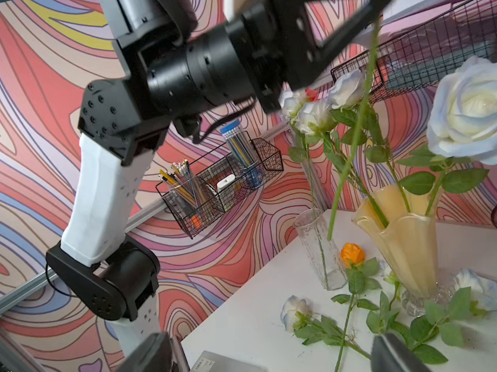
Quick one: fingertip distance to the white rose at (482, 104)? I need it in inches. About 9.8 in straight-line.
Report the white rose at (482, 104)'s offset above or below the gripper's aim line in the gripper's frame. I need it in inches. Move 2.3 in up.
